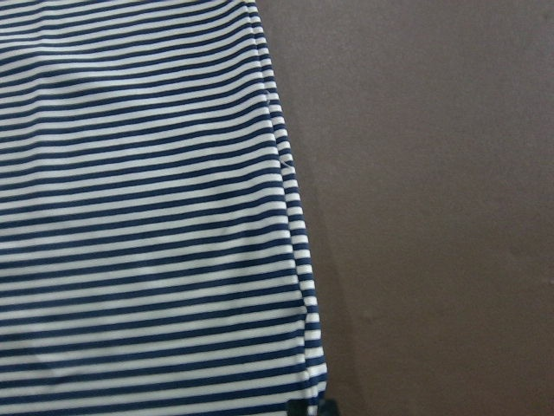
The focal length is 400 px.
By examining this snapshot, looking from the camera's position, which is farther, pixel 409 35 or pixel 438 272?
pixel 409 35

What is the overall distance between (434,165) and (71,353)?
174 mm

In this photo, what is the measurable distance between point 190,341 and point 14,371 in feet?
0.245

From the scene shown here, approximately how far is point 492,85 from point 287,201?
111mm

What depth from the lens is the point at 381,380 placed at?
155 mm

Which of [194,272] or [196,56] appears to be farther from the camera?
[196,56]

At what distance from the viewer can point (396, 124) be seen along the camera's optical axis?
0.184 m

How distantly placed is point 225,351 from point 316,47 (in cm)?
14.8

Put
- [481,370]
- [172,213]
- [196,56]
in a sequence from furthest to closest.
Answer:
[196,56], [172,213], [481,370]

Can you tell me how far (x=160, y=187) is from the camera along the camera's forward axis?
183 mm

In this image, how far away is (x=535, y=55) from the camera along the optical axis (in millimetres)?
188

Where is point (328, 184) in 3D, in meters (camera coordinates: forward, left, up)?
(0.179, -0.023, 0.010)

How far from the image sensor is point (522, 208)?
169mm

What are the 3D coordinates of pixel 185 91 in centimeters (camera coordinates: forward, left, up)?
(19.7, 4.6, 5.7)

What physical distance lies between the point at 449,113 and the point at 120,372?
181 mm

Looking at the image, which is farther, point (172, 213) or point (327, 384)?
point (172, 213)

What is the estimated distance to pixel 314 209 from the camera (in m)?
0.176

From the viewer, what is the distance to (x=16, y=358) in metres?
0.166

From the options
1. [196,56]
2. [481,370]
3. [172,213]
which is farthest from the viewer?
[196,56]

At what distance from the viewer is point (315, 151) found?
18.4 cm

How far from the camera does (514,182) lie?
0.566 ft

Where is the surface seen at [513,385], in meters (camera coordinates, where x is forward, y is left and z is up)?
(0.151, -0.089, -0.067)

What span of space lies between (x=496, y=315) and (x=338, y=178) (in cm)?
8.4
